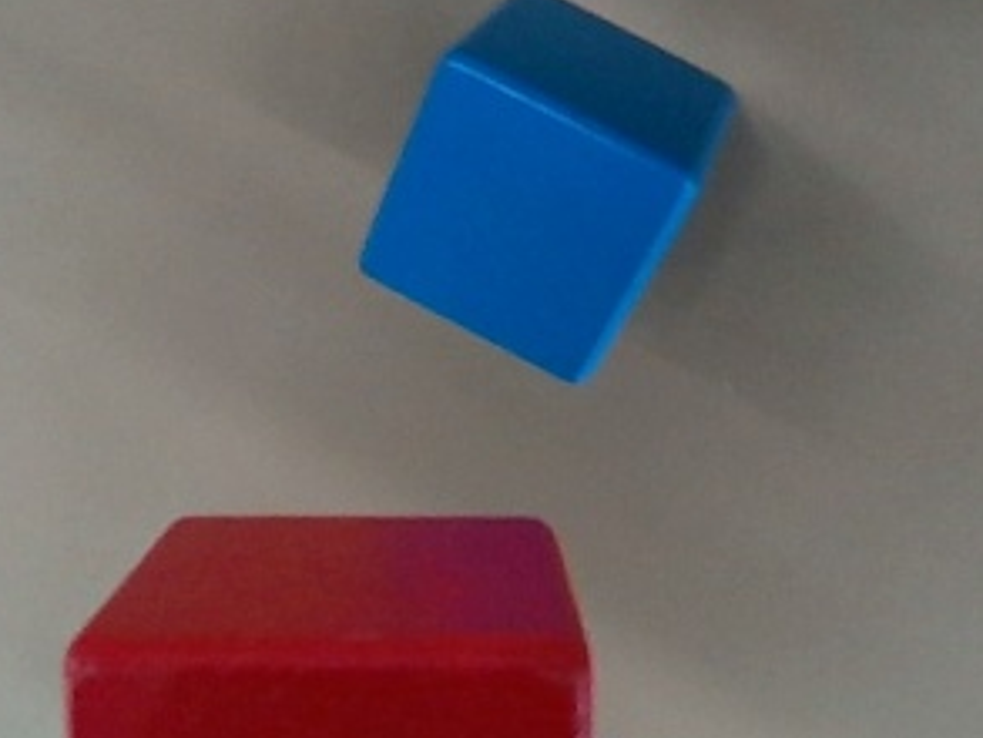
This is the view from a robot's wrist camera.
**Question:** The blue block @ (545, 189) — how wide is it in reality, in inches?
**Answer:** 1.9

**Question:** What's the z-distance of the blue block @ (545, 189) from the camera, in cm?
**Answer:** 22.7

